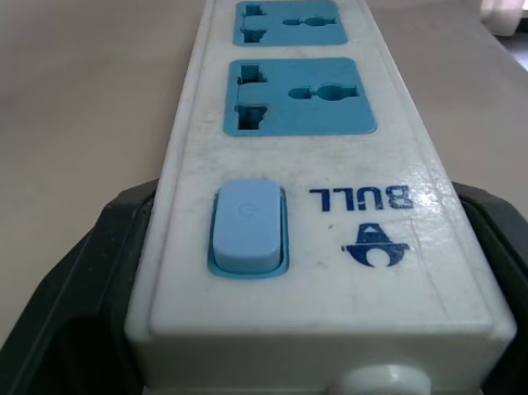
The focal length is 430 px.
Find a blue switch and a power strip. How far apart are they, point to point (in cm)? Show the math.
Blue switch: pixel (249, 224), depth ≈ 6.5 cm
Power strip: pixel (314, 270), depth ≈ 6.4 cm
Offset in the image plane ≈ 1.2 cm
Depth offset = 6.5 - 6.4 = 0.1 cm
Distance = √(offset in the image plane² + depth offset²) = √(1.2² + 0.1²) = 1.2 cm
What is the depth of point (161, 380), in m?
0.066
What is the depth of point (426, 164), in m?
0.079
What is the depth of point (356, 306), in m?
0.060
